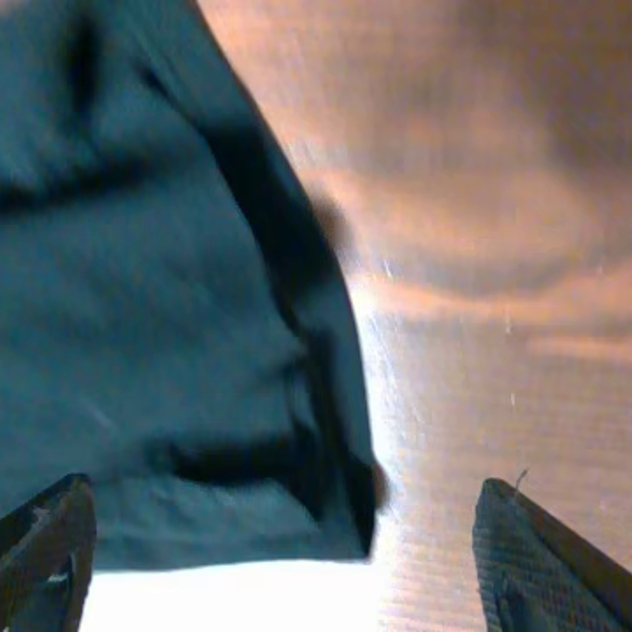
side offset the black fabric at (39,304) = Left by 84 mm
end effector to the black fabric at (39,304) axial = 103 mm
